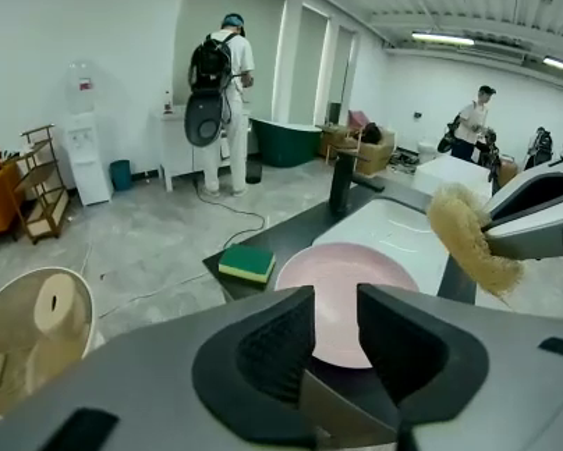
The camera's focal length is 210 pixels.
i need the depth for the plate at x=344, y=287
0.37 m.
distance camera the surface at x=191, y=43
1.81 m.
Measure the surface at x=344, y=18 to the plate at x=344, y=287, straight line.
4.58 m.
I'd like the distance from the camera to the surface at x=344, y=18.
2.57 m.
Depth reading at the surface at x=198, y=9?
1.59 m.
